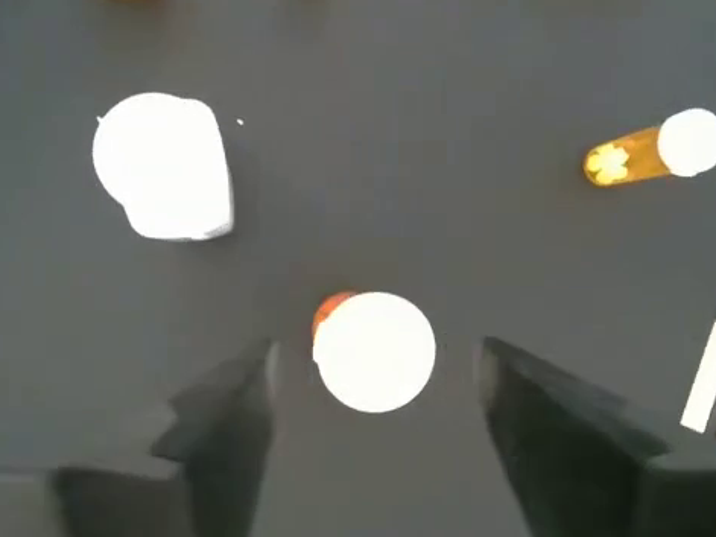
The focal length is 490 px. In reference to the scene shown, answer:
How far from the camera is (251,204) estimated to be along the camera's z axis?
0.776 feet

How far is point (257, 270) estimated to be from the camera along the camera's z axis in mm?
238

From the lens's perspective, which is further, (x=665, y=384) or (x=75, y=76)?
(x=665, y=384)

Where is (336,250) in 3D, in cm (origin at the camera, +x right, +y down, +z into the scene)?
(-1.1, -0.9, 24.5)

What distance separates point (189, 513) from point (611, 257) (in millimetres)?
272

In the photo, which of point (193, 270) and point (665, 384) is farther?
point (665, 384)

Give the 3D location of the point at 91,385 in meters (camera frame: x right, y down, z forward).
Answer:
(-0.125, 0.055, 0.222)

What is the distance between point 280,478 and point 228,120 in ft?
0.579

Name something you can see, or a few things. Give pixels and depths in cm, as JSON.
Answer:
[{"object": "white bottle", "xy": [163, 166], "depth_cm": 15.0}]

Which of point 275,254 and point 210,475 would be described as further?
point 275,254

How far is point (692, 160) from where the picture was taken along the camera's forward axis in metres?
0.213

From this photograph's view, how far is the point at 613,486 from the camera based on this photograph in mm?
63

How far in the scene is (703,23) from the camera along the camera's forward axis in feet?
0.934

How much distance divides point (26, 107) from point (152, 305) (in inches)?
4.22

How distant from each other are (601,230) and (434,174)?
0.099 meters

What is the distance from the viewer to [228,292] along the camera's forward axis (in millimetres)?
235

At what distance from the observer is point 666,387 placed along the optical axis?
0.933 feet

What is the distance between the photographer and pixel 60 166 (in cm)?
21.9
